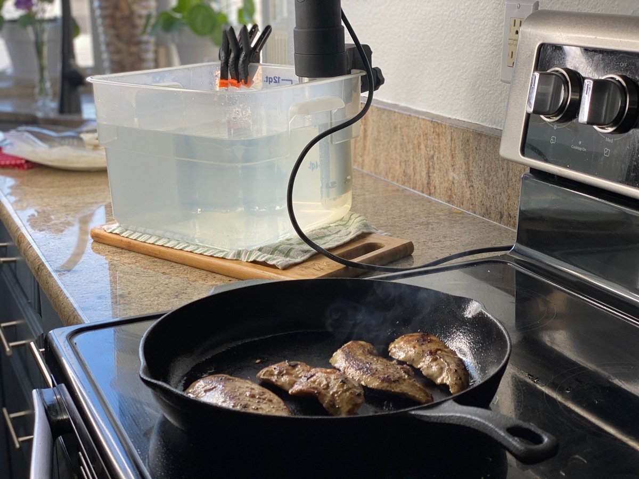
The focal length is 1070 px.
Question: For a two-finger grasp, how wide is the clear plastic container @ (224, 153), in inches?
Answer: around 11.5in

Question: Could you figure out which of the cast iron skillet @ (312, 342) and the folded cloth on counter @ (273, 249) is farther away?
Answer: the folded cloth on counter

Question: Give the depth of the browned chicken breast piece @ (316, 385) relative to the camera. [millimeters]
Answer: around 899mm

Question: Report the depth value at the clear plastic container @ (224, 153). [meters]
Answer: around 1.200m

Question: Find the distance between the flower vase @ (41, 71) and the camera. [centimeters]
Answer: around 242.9cm

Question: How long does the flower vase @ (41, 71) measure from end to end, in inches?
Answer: around 8.5in

